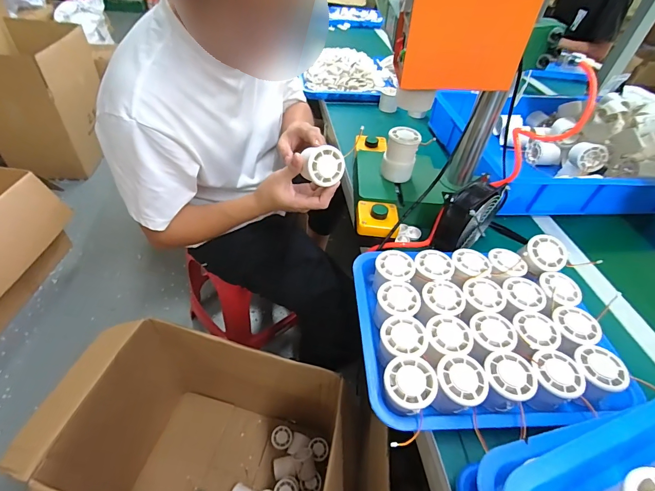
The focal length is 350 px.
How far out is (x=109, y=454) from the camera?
2.955ft

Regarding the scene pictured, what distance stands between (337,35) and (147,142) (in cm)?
138.3

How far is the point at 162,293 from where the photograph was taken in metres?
1.391

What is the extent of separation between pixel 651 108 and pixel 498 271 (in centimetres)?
76.6

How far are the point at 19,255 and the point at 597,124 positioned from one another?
5.541ft

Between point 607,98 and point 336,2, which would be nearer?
point 607,98

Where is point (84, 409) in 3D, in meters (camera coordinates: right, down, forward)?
(-0.481, 0.325, 0.694)

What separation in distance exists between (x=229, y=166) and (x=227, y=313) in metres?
0.499

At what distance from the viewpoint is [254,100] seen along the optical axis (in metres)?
0.691

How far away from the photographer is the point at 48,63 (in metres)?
1.502

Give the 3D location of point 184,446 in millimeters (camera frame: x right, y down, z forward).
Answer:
(-401, 565, 985)

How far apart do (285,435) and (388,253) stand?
724 millimetres

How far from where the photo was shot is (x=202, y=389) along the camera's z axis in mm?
1086

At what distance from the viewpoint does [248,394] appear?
41.16 inches

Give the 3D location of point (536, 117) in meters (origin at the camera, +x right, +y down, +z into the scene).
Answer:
(0.564, -0.344, 0.944)

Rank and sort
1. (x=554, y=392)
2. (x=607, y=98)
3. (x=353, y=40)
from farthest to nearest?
(x=353, y=40) > (x=607, y=98) > (x=554, y=392)

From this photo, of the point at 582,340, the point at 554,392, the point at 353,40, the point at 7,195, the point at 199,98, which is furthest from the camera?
the point at 353,40

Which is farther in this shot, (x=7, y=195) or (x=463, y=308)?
(x=7, y=195)

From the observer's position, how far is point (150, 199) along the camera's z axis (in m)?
0.584

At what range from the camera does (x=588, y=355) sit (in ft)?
1.388

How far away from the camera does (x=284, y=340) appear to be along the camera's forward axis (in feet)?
4.162

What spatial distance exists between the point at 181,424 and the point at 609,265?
1.161 m
